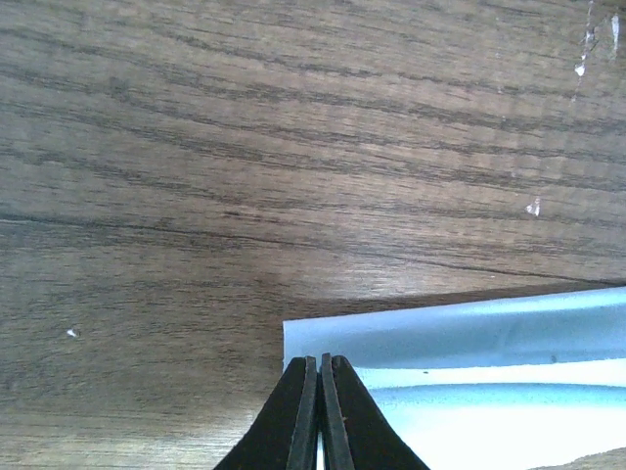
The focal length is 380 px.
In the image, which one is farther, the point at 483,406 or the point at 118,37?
the point at 483,406

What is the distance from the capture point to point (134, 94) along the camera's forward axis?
0.101 meters

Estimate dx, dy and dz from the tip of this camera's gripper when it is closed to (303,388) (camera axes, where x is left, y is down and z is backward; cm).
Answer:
(0.3, -0.6, 2.1)

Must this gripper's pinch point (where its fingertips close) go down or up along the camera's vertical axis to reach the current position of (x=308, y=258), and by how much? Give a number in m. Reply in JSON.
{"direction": "up", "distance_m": 0.029}

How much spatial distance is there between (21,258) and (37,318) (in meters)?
0.016

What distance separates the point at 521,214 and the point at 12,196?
0.485 feet

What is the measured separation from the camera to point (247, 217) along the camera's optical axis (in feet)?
0.357

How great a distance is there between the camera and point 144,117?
0.102 metres

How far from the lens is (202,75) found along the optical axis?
103 millimetres

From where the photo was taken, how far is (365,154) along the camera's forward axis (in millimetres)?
113

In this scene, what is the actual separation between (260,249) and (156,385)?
0.049 m

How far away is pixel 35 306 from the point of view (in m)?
0.100

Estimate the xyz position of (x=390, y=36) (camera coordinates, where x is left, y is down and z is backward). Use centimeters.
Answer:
(-2.2, -5.9, -11.2)

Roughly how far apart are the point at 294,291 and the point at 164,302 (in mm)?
37

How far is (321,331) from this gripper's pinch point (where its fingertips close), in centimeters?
2.1

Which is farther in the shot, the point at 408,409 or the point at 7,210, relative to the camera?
the point at 408,409

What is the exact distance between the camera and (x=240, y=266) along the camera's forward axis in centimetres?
10.9

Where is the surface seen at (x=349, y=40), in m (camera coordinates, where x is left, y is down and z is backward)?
(-0.009, -0.057, -0.110)

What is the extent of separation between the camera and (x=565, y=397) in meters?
0.129

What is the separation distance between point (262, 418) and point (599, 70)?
147mm

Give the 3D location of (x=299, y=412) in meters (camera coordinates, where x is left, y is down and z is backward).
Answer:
(0.003, 0.030, -0.065)

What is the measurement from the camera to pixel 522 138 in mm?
122

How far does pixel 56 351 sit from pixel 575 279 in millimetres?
163

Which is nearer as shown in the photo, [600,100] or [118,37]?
[118,37]

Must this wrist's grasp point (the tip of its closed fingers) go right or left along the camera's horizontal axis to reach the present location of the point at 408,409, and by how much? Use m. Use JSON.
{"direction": "right", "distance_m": 0.028}
